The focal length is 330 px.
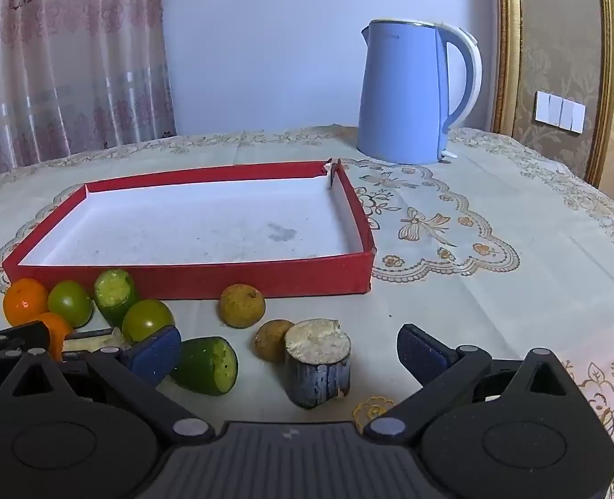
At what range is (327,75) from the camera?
104.5 centimetres

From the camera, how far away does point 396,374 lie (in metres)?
0.181

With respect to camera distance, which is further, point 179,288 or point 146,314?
point 179,288

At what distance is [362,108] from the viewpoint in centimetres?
51.3

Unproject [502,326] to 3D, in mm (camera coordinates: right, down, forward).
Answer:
(142, 55, 209)

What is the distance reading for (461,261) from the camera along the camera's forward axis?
278mm

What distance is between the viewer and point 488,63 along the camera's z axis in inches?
31.77

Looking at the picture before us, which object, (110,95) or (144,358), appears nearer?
(144,358)

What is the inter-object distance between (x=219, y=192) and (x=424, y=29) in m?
0.377

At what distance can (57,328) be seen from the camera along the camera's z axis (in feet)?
0.534

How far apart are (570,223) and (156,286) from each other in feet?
1.572

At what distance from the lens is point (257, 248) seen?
0.958 feet

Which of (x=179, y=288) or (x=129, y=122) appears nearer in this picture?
(x=179, y=288)

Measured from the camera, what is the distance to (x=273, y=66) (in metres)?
1.069

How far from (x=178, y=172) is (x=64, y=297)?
21.7 centimetres

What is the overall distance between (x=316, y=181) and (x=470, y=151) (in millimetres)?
377

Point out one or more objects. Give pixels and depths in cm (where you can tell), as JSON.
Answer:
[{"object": "red shallow box", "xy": [184, 279], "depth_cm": 21.6}, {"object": "blue electric kettle", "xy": [410, 92], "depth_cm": 44.9}, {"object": "dark sugarcane stub", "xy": [318, 361], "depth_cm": 15.3}, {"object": "gold-framed wall panel", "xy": [562, 60]}]

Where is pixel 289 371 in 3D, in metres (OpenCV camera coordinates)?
(-0.009, 0.062, 0.162)
